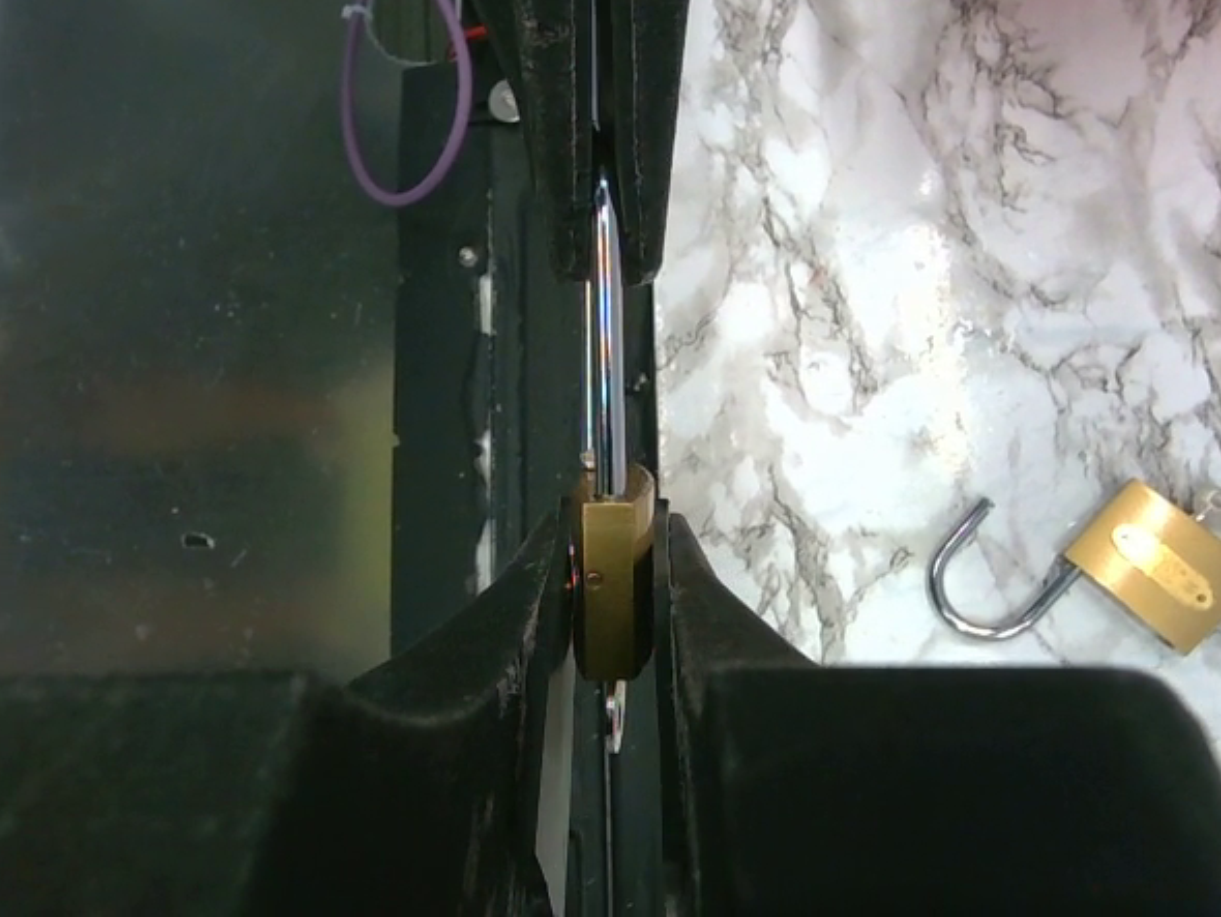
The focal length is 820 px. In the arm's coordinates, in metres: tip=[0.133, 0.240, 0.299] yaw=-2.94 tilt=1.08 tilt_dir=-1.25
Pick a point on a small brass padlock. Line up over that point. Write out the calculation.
Small brass padlock: pixel (1157, 555)
Where the gripper would land: (756, 568)
Offset right in the picture: about 0.184 m
Offset up in the picture: about 0.001 m
Picture right, in the arm's axes = (cos(yaw), sin(yaw)) = (cos(-2.94), sin(-2.94)) = (-0.980, -0.200)
Picture up, in the arm's axes = (-sin(yaw), cos(yaw)) = (0.200, -0.980)
Move = offset right * picture right + offset up * picture up = 0.184 * (-0.980, -0.200) + 0.001 * (0.200, -0.980) = (-0.180, -0.038) m
Goal = tip + move = (0.133, 0.240) + (-0.180, -0.038) = (-0.047, 0.202) m
Distance to move = sqrt((-0.180)^2 + (-0.038)^2) = 0.184 m
Lined up to begin with (within 0.02 m)? 0.184 >= 0.02, so no
